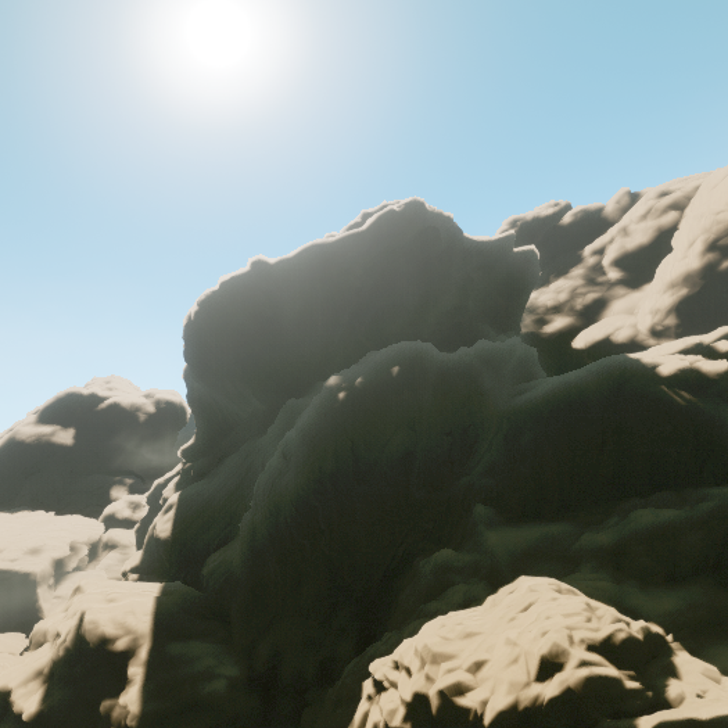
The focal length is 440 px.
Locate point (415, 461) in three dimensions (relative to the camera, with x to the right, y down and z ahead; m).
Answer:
(3.62, 6.96, 31.48)

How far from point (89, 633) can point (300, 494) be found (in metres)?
18.0

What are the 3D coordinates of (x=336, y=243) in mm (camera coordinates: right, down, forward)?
(-3252, -13771, 51548)

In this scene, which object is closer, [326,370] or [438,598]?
[438,598]

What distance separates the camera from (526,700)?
43.9 ft

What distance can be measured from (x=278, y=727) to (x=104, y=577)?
59100 mm

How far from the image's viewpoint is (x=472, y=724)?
13456mm

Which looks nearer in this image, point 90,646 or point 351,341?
point 90,646

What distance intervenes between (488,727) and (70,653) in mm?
30547

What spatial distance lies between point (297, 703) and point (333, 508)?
12.0 m

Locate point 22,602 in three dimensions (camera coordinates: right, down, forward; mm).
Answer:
(-48442, 33876, 60231)

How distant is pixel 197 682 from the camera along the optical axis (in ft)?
89.3

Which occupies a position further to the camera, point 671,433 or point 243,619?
point 243,619

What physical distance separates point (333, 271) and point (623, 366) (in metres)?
30.2

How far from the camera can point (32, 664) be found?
99.9 ft

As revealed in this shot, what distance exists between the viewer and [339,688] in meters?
20.0

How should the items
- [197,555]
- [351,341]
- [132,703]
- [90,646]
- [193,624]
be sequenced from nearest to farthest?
[132,703] < [90,646] < [193,624] < [197,555] < [351,341]

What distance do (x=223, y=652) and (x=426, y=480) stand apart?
18.7 metres

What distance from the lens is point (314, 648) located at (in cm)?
2748

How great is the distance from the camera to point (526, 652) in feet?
47.8

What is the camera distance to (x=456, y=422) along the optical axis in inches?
1218

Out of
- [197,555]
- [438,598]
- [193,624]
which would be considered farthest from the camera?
[197,555]

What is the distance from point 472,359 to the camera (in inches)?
1341
